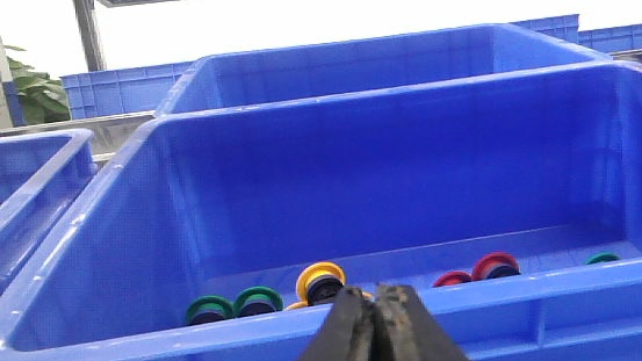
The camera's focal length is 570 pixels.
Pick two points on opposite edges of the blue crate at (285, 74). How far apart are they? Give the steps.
Actual size ≈ 43.4 cm
Edges: (174, 87), (565, 42)
Apparent size = √((565 − 174)² + (87 − 42)²) = 394 px
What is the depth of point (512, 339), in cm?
22.7
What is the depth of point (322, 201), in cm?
52.5
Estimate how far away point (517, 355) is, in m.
0.230
